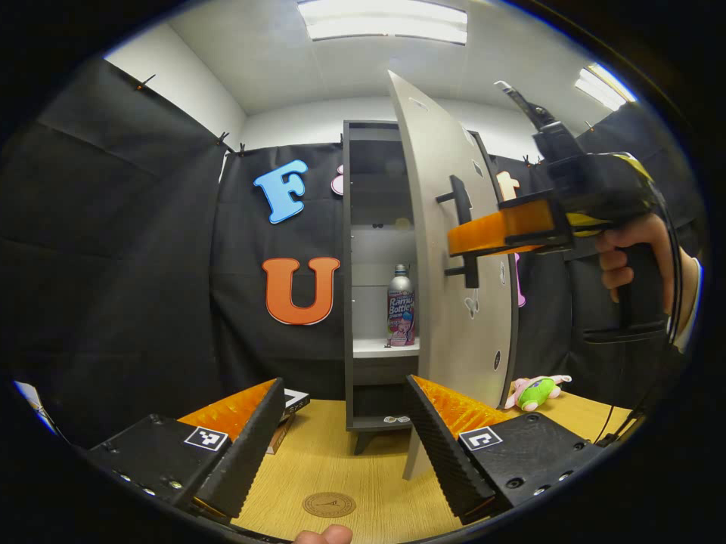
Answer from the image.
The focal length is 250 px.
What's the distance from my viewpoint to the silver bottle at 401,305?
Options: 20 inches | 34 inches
20 inches
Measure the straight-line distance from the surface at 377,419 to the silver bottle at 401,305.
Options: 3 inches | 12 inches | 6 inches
12 inches
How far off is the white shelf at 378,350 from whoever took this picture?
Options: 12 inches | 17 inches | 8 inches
17 inches
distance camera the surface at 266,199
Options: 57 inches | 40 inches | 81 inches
40 inches
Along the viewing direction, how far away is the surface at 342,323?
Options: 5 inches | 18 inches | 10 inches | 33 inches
33 inches
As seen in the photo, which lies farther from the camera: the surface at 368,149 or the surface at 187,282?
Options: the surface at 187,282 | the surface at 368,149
the surface at 187,282
